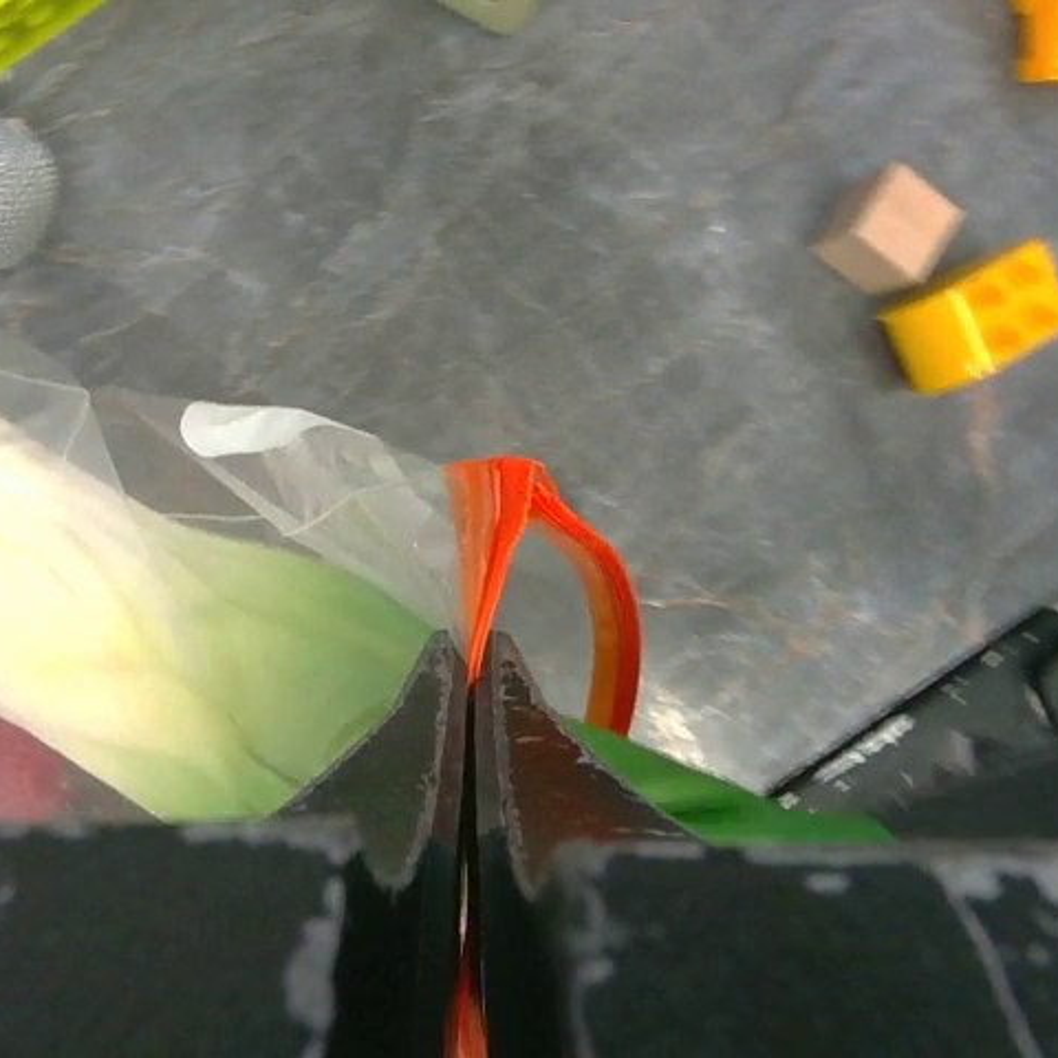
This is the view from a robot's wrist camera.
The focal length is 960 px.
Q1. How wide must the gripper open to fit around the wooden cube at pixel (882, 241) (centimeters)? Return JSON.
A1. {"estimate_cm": 3.8}

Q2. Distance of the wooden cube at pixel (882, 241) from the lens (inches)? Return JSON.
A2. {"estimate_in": 12.7}

